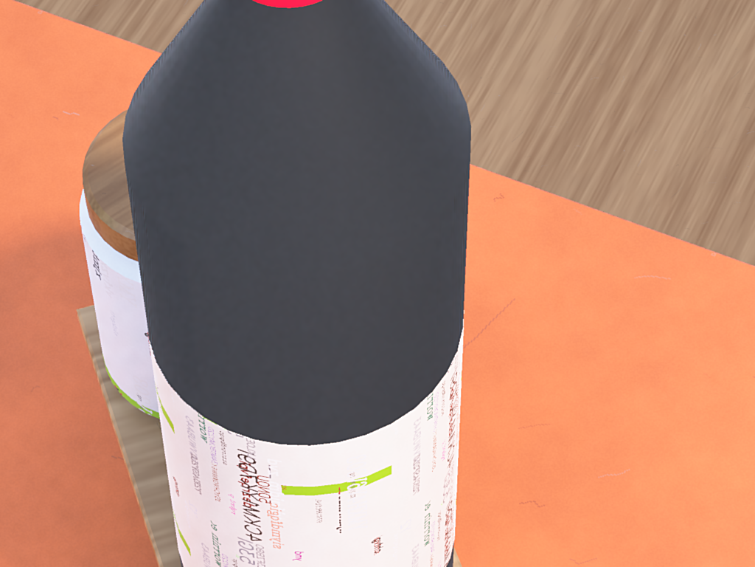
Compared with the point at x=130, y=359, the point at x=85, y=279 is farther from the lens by 0.14 metres.
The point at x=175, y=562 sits 0.80 metres from the camera.
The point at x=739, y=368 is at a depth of 0.93 metres.
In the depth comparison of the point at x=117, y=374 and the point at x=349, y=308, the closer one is the point at x=349, y=308.
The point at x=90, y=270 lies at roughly 0.79 metres from the camera.
